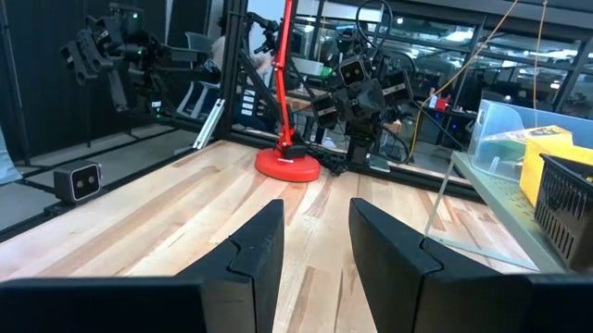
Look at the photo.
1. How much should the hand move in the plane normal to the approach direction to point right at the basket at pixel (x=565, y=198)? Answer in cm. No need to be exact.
17 right and 3 down
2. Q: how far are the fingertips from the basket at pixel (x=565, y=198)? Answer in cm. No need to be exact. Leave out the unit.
19
